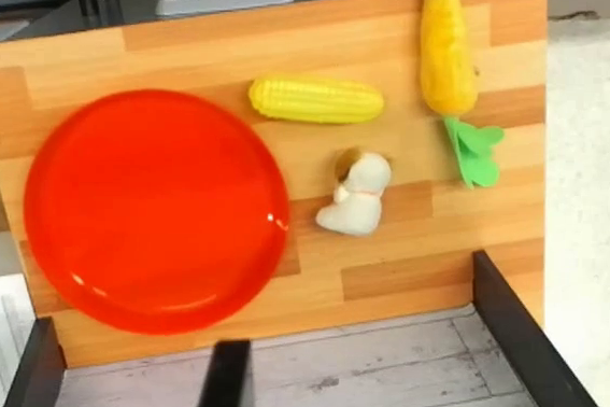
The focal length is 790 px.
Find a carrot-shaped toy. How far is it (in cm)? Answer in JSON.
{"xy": [447, 50], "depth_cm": 51.5}
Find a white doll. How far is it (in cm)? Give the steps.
Position in the image: (356, 210)
Opposite edges: (338, 233), (387, 160)
Size in pixels = sqrt((387 - 338)**2 + (233 - 160)**2) = 88 px
Physical size ~ 6.3 cm
Depth = focal length * physical size / size in pixels = 790 * 6.3 / 88 = 56.6 cm
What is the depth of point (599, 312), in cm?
124.8
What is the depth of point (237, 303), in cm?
59.2
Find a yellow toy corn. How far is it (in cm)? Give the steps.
Position in the image: (316, 100)
Opposite edges: (247, 94), (384, 105)
Size in pixels = sqrt((384 - 247)**2 + (105 - 94)**2) = 137 px
Physical size ~ 9.3 cm
Depth = focal length * physical size / size in pixels = 790 * 9.3 / 137 = 53.6 cm
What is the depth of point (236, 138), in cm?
55.4
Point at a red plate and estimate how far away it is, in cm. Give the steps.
Position in the image: (157, 212)
Opposite edges: (23, 212), (289, 212)
Size in pixels = 289 - 23 = 266 px
Physical size ~ 18.8 cm
Depth = focal length * physical size / size in pixels = 790 * 18.8 / 266 = 55.8 cm
